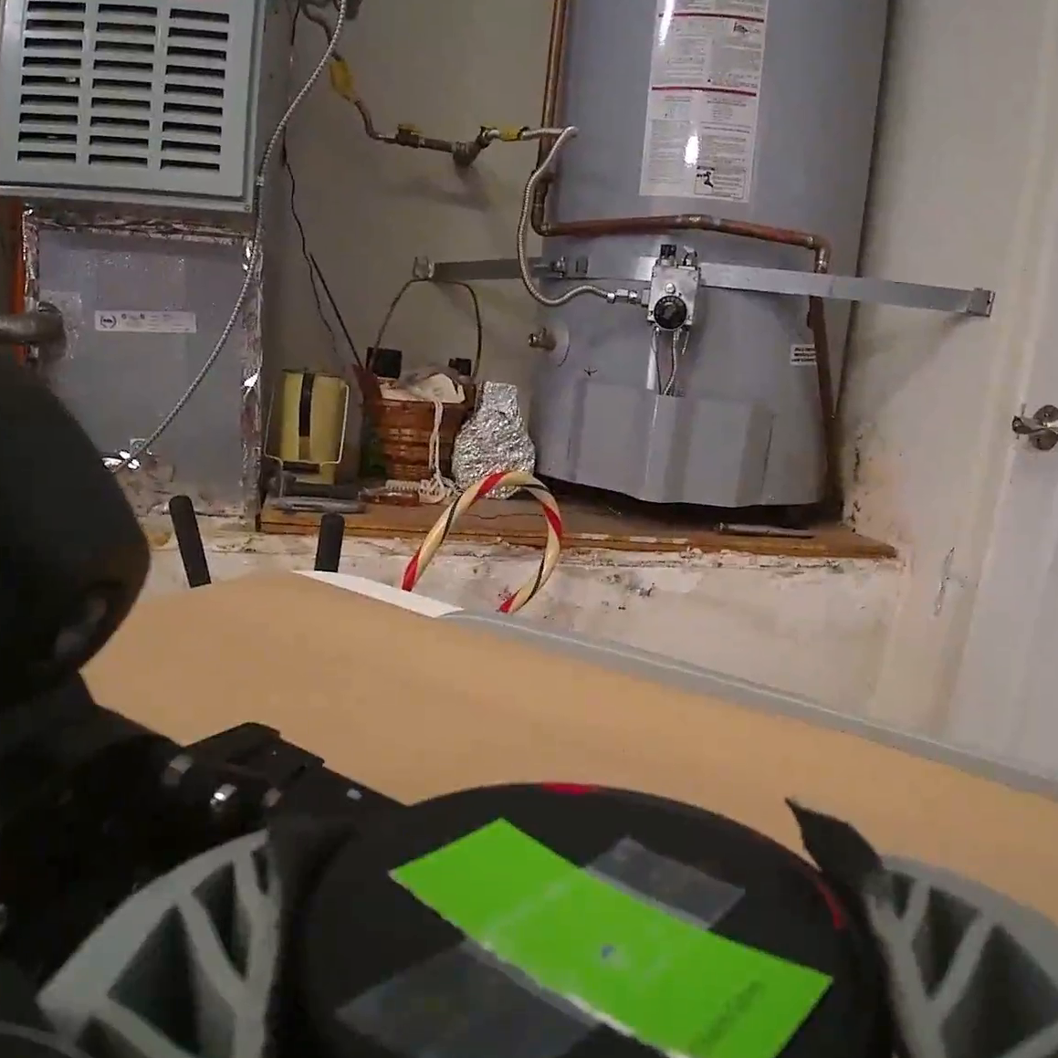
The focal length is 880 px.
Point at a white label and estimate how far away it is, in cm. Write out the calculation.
Location: (109, 318)
Endpoints: (92, 322), (196, 322)
Size in pixels = 196 - 92 = 104 px
Real size: about 16.3 cm
Distance = focal length * real size / size in pixels = 880 * 16.3 / 104 = 137.9 cm
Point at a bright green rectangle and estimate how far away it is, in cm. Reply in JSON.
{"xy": [717, 1003], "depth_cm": 8.9}
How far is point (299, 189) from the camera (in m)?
1.77
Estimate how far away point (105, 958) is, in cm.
8.2
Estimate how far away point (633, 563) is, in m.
1.46
